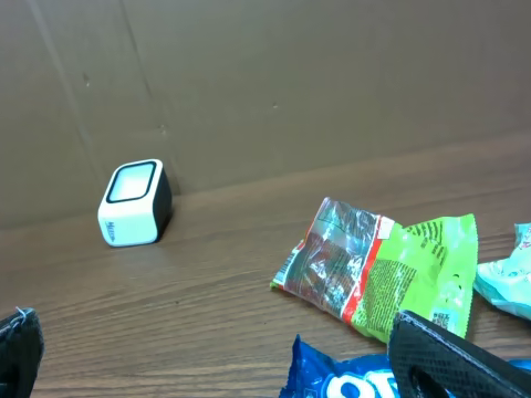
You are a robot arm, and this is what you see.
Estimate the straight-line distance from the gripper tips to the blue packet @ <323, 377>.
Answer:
roughly 17.2 cm
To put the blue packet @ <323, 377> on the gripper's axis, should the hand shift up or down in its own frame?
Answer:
down
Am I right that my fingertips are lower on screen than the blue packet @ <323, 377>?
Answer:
no
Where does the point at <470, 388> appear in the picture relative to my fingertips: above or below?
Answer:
below
